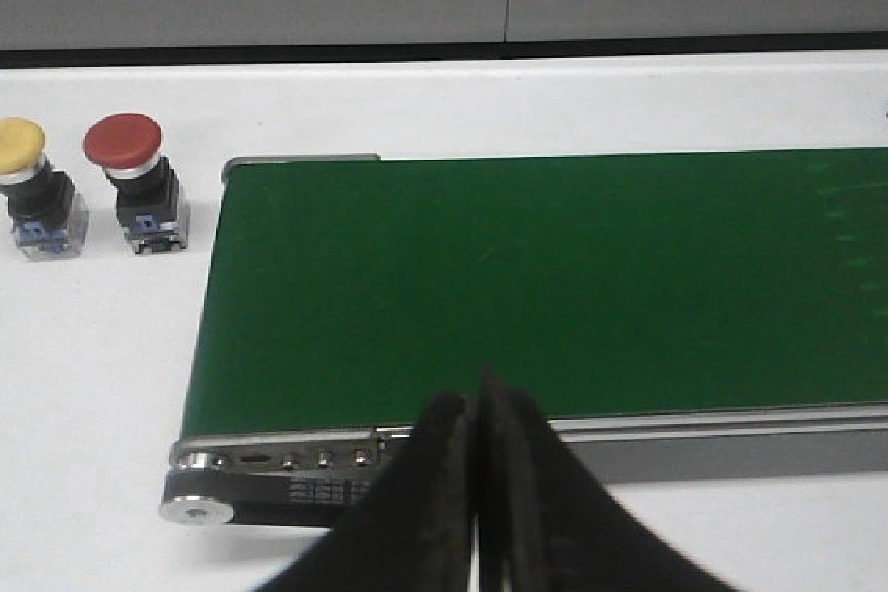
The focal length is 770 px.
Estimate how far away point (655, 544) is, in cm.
7.5
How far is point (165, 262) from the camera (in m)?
0.442
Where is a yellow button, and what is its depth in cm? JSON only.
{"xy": [7, 146], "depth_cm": 38.8}
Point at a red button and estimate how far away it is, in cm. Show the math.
Pixel: (121, 141)
Edges: (83, 140), (160, 140)
Span in the image = 160 - 83 = 77 px
Real span ≈ 3.7 cm
Distance = focal length * real span / span in the image = 770 * 3.7 / 77 = 37.0 cm
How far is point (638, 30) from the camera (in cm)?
56.6
